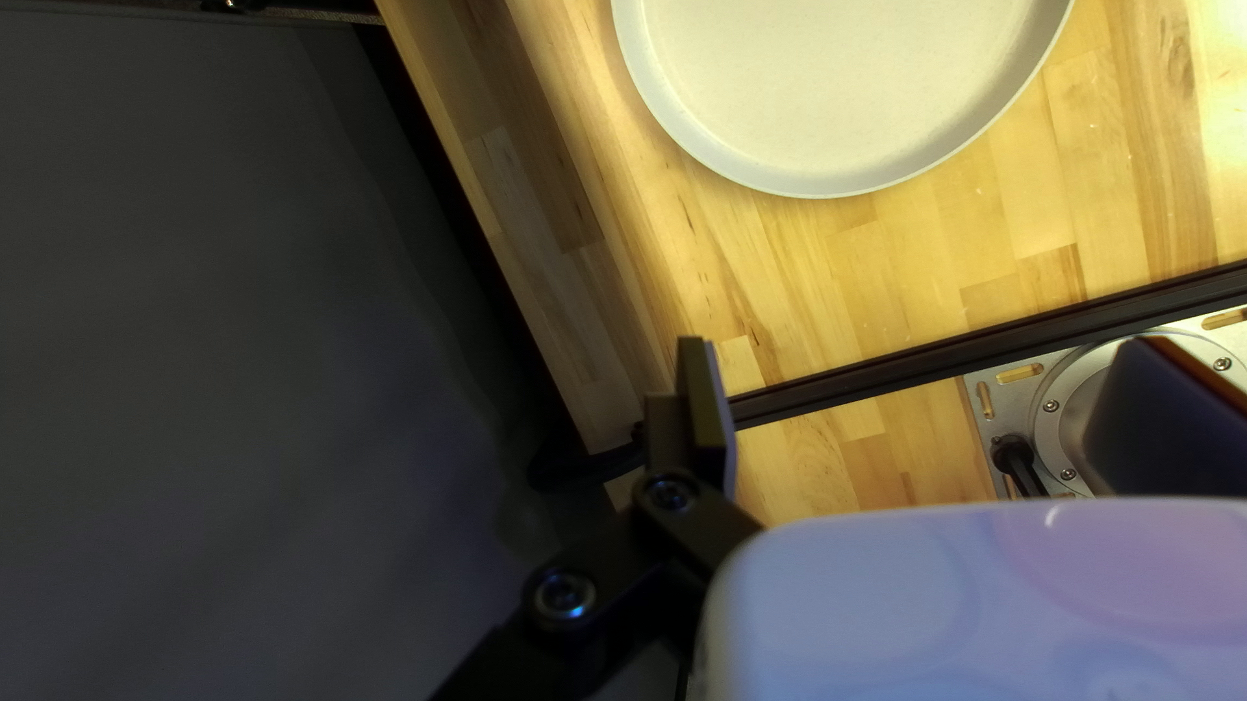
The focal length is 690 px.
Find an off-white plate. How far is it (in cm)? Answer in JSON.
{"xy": [820, 96], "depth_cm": 41.7}
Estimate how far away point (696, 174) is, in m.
0.45
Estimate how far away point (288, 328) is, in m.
0.45
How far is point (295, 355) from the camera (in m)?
0.45
